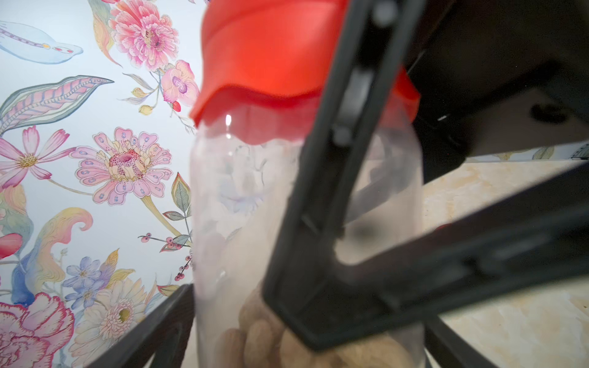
The estimated depth of the jar @ (241, 207) from the camera is 69 millimeters.
From the lens, pixel (69, 120) is about 348 millimeters away.
Seen from the camera, pixel (82, 27) lies at a depth of 360 millimeters.
Seen from the camera, pixel (186, 48) lies at a depth of 492 millimeters.
In this image, the depth of pixel (68, 207) is roughly 346 millimeters.
